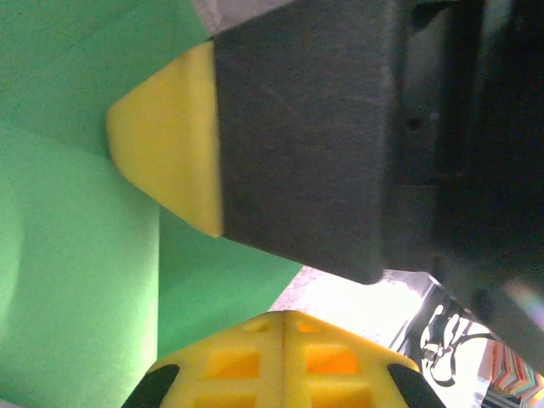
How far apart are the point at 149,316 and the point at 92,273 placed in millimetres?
24

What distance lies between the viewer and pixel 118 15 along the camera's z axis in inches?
3.16

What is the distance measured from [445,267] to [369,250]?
0.83 inches

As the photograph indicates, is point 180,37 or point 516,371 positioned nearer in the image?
point 180,37

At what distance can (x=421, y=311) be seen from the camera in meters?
0.291

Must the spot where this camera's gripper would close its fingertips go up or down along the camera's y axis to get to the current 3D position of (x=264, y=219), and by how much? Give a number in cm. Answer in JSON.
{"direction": "up", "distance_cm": 3.2}

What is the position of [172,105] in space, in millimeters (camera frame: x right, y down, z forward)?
(-19, -18, 60)

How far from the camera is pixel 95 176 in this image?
0.084m

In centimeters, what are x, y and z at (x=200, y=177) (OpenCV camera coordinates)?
(-1.4, -0.5, 6.1)

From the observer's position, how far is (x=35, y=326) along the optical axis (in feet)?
0.266

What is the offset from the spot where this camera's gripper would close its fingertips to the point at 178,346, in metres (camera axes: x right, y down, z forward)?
(-0.035, 0.013, 0.020)

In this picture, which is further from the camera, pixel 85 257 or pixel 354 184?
pixel 85 257

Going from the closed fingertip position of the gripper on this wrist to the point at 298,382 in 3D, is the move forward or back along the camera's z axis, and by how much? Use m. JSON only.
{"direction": "back", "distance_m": 0.036}

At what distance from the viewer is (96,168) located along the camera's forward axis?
0.084 meters

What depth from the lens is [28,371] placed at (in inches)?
3.23

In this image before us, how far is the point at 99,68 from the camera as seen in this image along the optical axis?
80 mm

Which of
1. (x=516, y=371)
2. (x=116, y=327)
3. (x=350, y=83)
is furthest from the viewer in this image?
(x=516, y=371)

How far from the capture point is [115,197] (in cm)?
8.8

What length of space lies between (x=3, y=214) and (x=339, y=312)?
16.2cm

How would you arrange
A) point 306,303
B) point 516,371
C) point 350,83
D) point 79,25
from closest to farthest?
point 350,83 < point 79,25 < point 306,303 < point 516,371

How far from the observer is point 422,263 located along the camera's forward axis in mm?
73

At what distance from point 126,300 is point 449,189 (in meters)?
0.090

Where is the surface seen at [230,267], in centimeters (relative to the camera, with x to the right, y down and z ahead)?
(-1.7, 2.3, 12.3)

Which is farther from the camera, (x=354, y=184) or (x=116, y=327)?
(x=116, y=327)

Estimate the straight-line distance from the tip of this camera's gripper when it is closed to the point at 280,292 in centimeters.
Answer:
5.4

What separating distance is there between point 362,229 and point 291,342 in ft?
0.097
